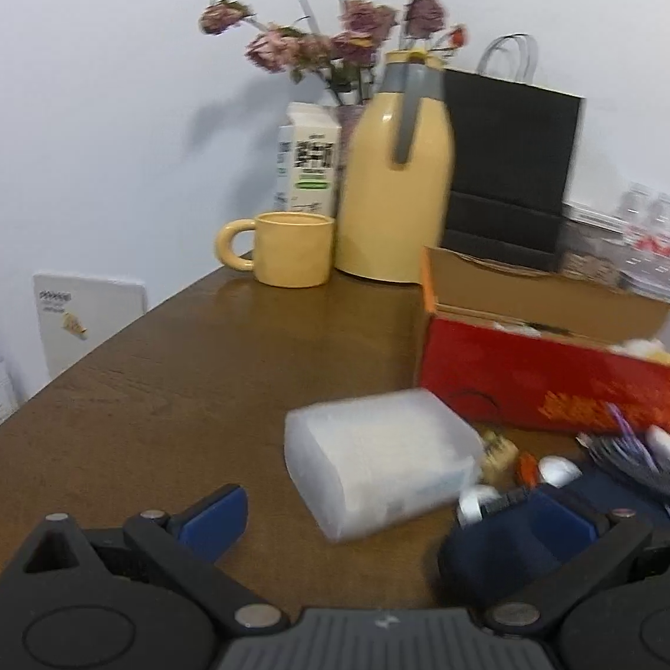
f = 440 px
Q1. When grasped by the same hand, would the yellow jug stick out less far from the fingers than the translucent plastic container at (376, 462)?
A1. No

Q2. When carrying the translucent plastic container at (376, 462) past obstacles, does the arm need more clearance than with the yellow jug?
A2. No

